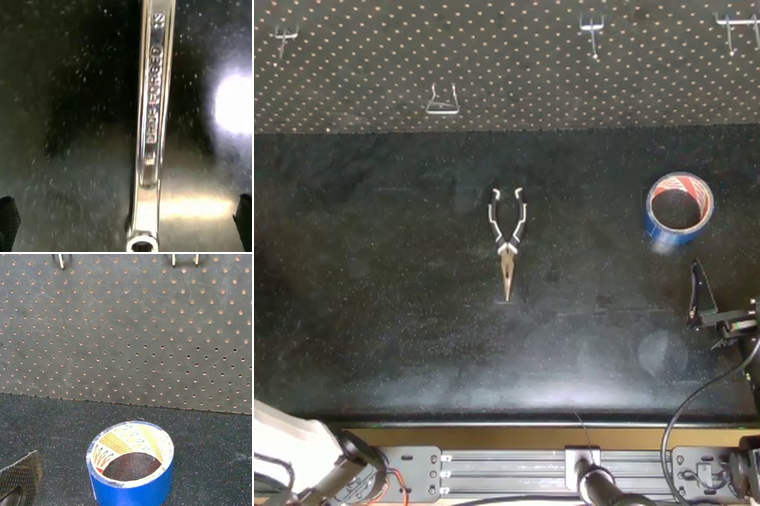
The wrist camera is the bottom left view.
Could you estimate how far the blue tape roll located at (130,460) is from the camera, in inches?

11.2 inches

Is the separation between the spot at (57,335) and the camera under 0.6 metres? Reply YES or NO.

YES

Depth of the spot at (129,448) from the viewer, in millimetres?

282 millimetres

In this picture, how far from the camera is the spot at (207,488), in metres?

0.244 metres

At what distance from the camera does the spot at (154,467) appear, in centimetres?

27.3 centimetres

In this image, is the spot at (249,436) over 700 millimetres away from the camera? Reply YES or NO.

NO

